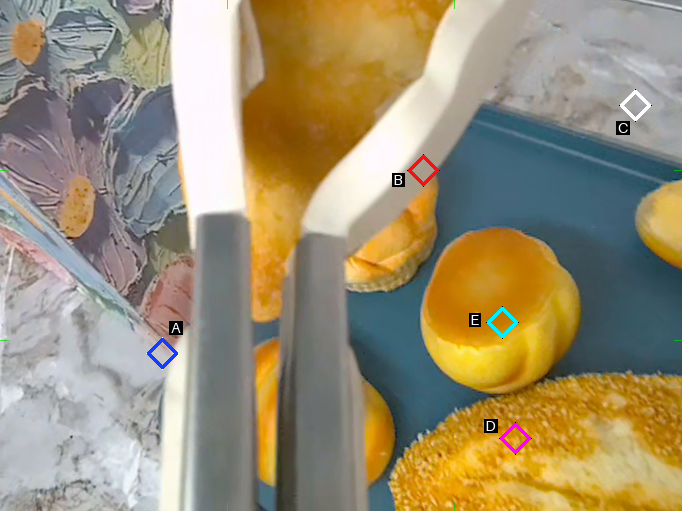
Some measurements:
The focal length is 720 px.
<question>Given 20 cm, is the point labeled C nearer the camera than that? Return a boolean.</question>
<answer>False</answer>
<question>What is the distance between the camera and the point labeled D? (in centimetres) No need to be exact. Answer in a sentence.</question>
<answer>Measured from the camera, the point labeled D is 31 cm away.</answer>
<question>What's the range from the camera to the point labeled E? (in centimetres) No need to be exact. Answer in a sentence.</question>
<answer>From where the picture was taken, the point labeled E is about 33 cm away.</answer>
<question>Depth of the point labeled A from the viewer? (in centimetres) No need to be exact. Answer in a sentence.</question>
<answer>Seen from the camera, the point labeled A lies at a depth of 44 cm.</answer>
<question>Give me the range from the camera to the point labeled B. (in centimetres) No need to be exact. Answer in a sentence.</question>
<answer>Seen from the camera, the point labeled B lies at a depth of 12 cm.</answer>
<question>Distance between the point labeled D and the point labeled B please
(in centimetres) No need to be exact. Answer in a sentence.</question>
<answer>As the crow flies, the point labeled D to the point labeled B is 22 cm.</answer>
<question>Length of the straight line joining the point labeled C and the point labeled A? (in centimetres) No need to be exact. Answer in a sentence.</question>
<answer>A string stretched from the point labeled C to the point labeled A would measure 32 cm.</answer>
